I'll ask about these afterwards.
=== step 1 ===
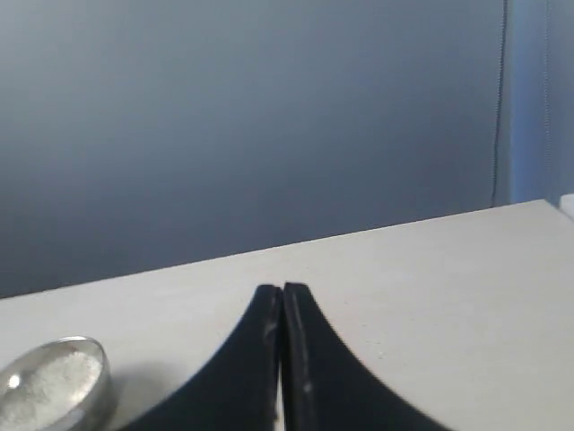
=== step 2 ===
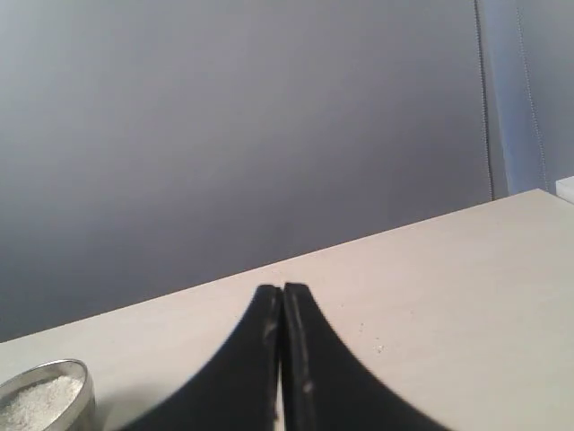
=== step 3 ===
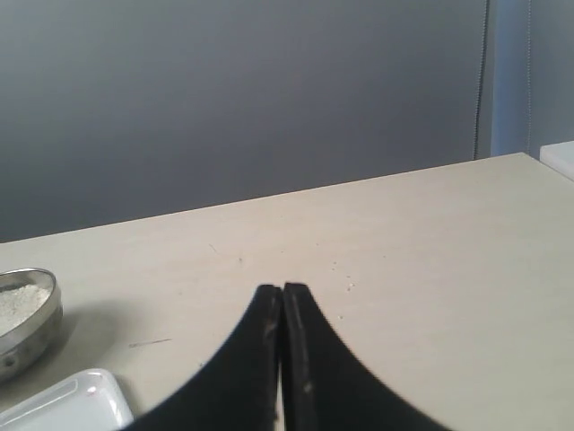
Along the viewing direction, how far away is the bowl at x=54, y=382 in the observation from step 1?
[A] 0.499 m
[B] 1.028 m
A

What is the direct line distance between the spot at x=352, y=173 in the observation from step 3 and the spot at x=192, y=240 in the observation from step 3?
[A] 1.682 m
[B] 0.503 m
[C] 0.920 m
B

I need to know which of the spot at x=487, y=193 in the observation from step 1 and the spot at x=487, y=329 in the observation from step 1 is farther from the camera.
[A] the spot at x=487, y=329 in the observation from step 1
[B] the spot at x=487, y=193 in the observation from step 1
B

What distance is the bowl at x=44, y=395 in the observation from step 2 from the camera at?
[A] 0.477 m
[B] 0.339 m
A

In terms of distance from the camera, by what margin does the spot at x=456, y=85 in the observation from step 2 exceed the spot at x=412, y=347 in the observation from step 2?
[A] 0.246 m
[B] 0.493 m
B

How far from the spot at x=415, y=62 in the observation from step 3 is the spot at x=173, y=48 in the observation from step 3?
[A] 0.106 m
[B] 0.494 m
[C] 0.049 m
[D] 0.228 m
B

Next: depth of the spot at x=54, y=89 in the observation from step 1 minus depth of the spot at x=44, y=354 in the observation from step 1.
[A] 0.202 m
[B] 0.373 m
B

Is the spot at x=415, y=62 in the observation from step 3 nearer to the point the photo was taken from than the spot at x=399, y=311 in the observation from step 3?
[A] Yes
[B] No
B

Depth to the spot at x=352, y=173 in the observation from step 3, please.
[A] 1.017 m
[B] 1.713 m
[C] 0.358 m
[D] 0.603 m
A

